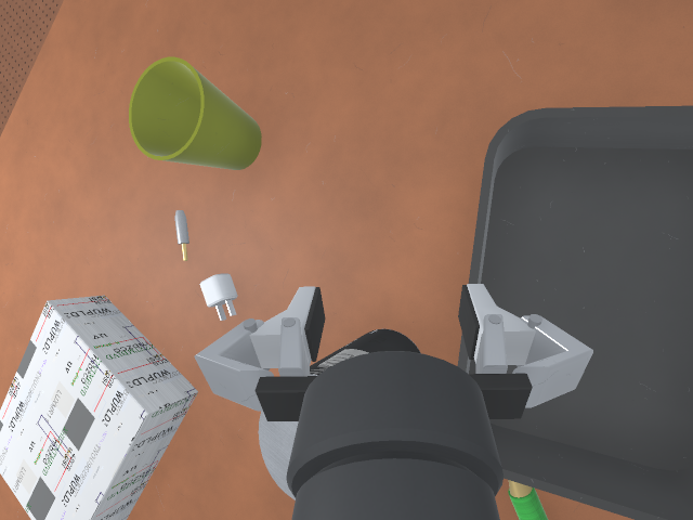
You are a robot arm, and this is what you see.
Distance of the bin near x=666, y=298 from the lens? Roughly is fine.
It's about 19 cm away.

Point x=584, y=140 or the plug near x=220, y=294: which one is nearer the camera?
The closer one is point x=584, y=140.

What's the camera's distance to point x=316, y=256? Roughly is fine.
I'd estimate 30 cm.

In terms of distance to the camera, which is greater: the box near x=87, y=414 or point x=675, y=392?
Looks like the box near x=87, y=414.

